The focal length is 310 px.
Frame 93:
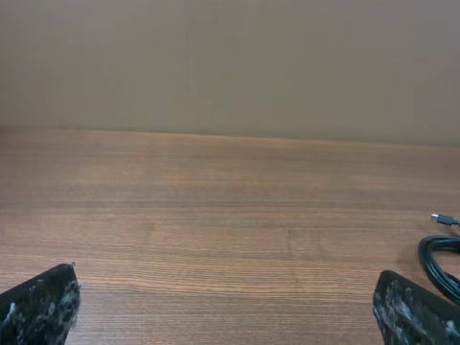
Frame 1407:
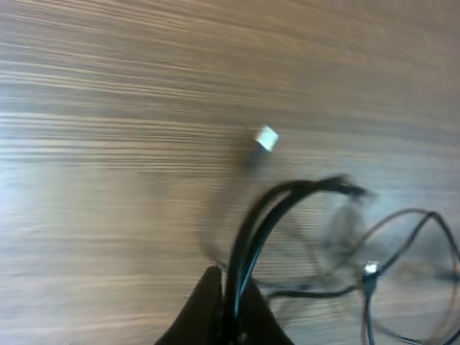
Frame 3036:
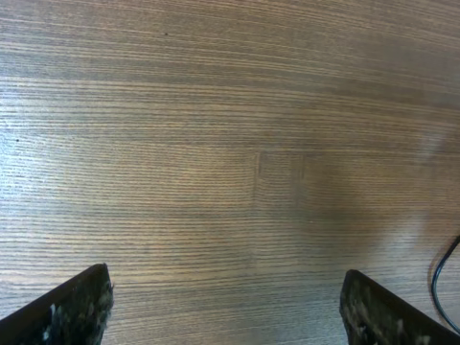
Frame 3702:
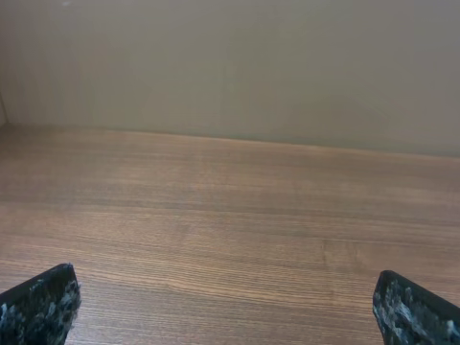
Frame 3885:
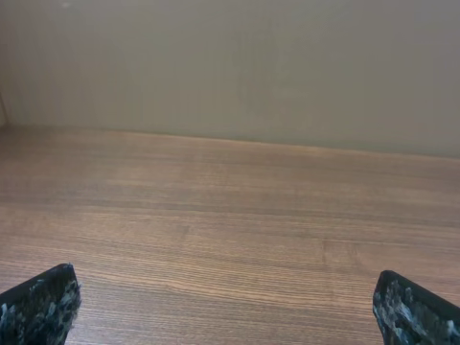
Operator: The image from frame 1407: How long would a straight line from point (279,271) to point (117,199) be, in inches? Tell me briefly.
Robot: The distance separating point (279,271) and point (117,199) is roughly 4.8 inches.
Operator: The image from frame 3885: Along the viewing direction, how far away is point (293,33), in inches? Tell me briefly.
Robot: From the lens, point (293,33) is about 21.2 inches away.
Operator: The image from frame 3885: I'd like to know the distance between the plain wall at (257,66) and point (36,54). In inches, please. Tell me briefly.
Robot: The Euclidean distance from the plain wall at (257,66) to point (36,54) measures 17.0 inches.
